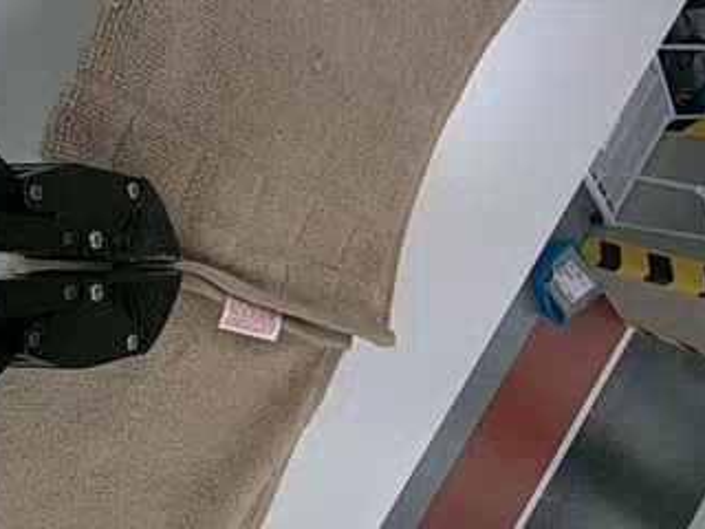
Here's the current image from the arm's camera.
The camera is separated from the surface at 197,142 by 193 millimetres.
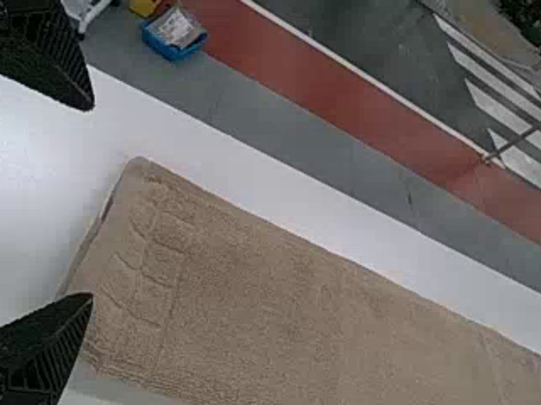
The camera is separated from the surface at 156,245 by 279 millimetres.
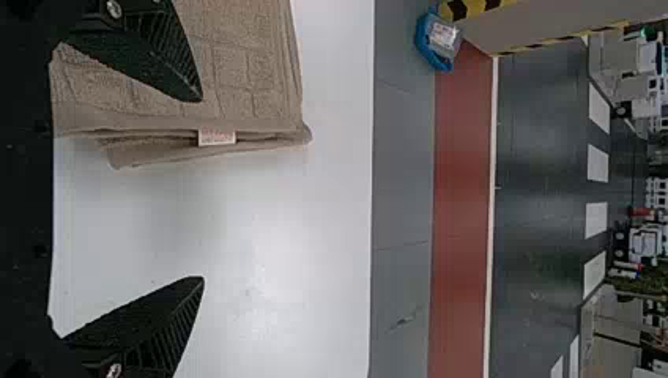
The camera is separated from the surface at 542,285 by 3609 millimetres.
